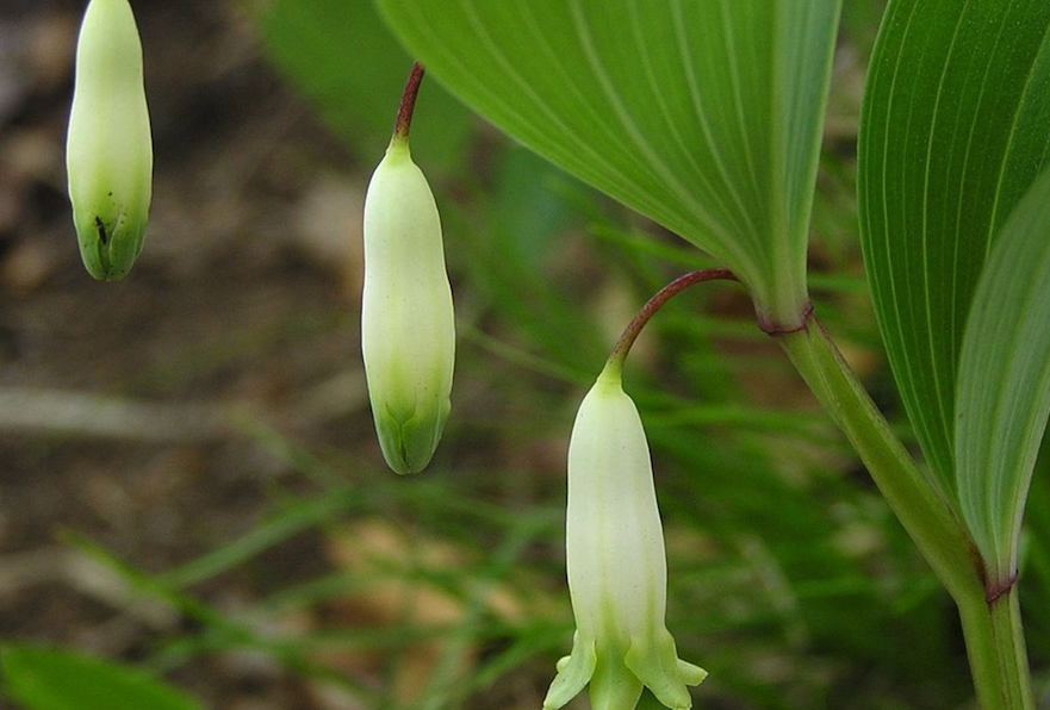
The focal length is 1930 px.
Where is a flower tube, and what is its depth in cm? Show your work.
Position in the image: (407, 313)
Endpoints: (397, 135), (414, 471)
Apparent size = sqrt((414 - 397)^2 + (471 - 135)^2) = 336 px
Physical size: about 2.0 cm
Depth = focal length * physical size / apparent size = 1930 * 2.0 / 336 = 11.5 cm
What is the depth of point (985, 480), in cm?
11.9
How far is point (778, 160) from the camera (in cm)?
11.1
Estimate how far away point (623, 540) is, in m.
0.11
